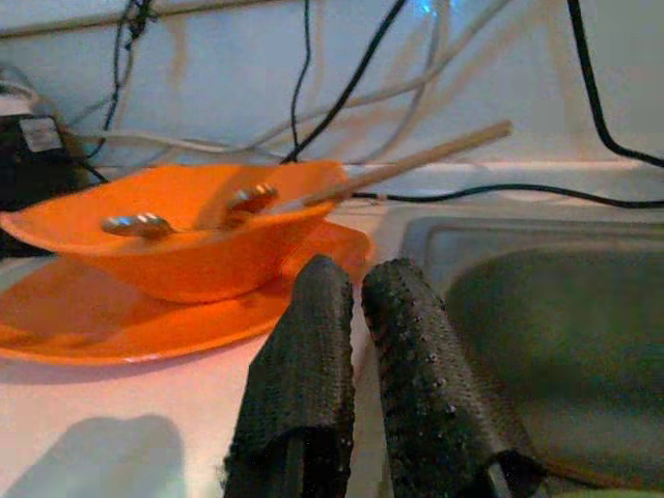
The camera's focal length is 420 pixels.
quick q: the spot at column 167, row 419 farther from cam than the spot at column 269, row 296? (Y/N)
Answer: N.
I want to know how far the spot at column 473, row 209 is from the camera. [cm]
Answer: Approximately 38.0 cm.
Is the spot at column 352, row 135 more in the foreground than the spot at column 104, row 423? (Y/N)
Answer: N.
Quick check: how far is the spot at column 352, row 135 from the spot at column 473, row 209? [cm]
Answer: I get 13.7 cm.
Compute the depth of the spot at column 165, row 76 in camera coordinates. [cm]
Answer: It's about 44.4 cm away.
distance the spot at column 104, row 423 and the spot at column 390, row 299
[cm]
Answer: About 14.3 cm.
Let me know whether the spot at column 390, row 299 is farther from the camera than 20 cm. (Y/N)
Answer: N.
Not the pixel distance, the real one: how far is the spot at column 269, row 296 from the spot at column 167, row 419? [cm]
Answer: Approximately 9.0 cm.
